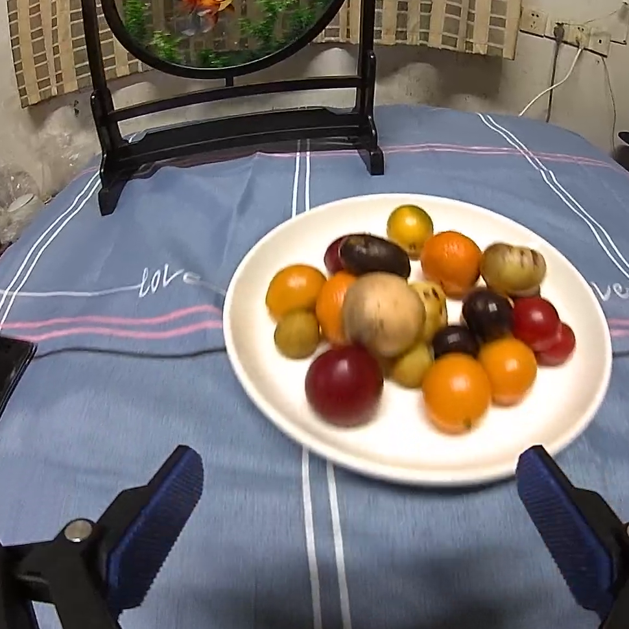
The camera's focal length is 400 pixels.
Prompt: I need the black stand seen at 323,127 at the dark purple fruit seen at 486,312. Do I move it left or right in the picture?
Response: Right

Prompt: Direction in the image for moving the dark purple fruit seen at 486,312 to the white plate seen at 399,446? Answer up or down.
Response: Down

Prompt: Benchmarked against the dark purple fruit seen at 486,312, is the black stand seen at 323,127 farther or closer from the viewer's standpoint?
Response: Farther

